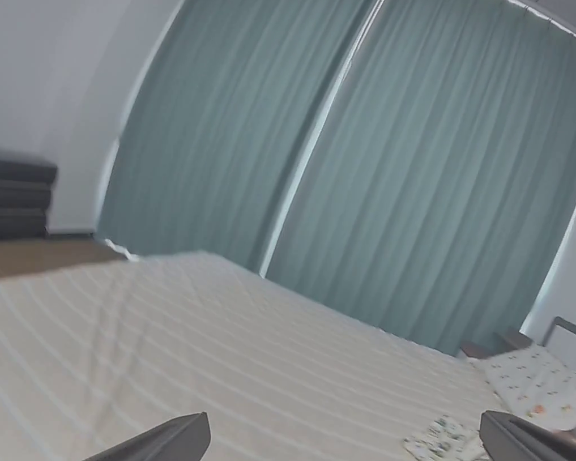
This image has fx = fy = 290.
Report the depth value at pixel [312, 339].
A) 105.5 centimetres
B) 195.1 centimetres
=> A
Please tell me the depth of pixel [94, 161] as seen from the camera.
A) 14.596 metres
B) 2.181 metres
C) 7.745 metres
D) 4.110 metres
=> B
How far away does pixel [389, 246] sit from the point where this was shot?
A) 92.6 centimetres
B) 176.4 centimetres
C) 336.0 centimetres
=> B
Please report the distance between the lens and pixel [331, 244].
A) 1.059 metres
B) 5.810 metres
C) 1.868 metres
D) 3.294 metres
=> C
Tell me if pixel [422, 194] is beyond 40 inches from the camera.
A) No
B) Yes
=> B
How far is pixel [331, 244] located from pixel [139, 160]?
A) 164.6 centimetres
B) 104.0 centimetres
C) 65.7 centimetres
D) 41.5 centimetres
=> A
